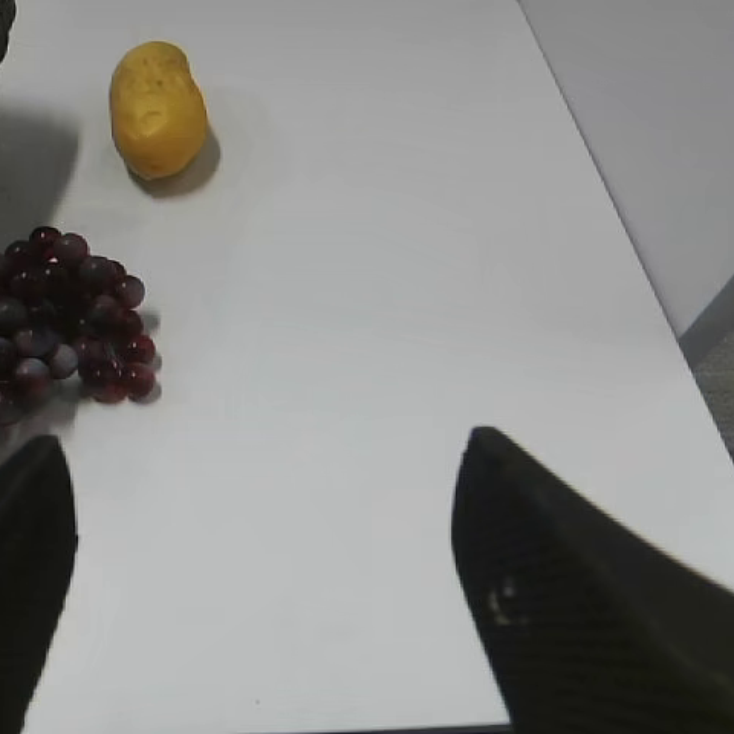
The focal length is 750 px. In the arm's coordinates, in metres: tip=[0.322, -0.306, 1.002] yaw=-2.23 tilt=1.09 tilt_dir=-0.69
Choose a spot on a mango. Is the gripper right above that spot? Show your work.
Mango: at (156, 109)
Going straight down, the gripper lands: below the image
Offset right in the image ~ -0.051 m
Offset up in the image ~ 0.322 m
Image right, in the arm's axes = (cos(yaw), sin(yaw)) = (cos(-2.23), sin(-2.23)) = (-0.612, -0.790)
Image up, in the arm's axes = (-sin(yaw), cos(yaw)) = (0.790, -0.612)
Move = offset right * image right + offset up * image up = -0.051 * (-0.612, -0.790) + 0.322 * (0.790, -0.612) = (0.286, -0.157) m
Target = tip + move = (0.322, -0.306) + (0.286, -0.157) = (0.608, -0.463) m
Distance to move = sqrt(0.286**2 + (-0.157)**2) = 0.326 m
Lined up (within 0.02 m)? 0.326 >= 0.02, so no
